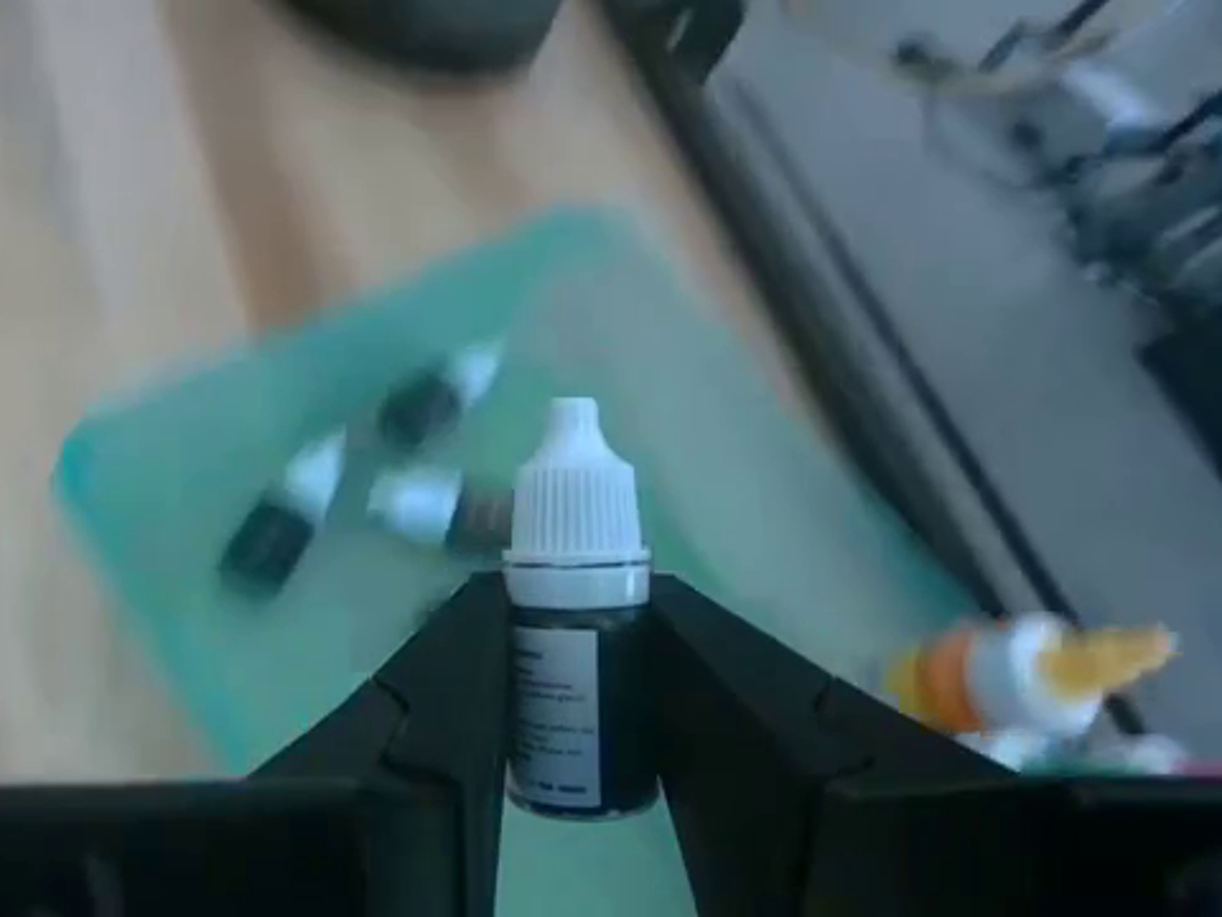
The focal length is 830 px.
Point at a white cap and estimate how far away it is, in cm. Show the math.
Pixel: (416, 495)
Endpoints: (375, 486), (454, 513)
Apparent span = sqrt((454 - 375)^2 + (513 - 486)^2) = 83 px
Real span: about 2.7 cm
Depth = focal length * real span / apparent span = 830 * 2.7 / 83 = 27.0 cm
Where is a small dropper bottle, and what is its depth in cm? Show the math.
Pixel: (574, 559)
Endpoints: (574, 398), (584, 818)
Apparent span = sqrt((584 - 574)^2 + (818 - 398)^2) = 420 px
Real span: about 4.8 cm
Depth = focal length * real span / apparent span = 830 * 4.8 / 420 = 9.5 cm
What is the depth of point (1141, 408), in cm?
207.6
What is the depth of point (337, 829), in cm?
3.5
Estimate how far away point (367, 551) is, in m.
0.25
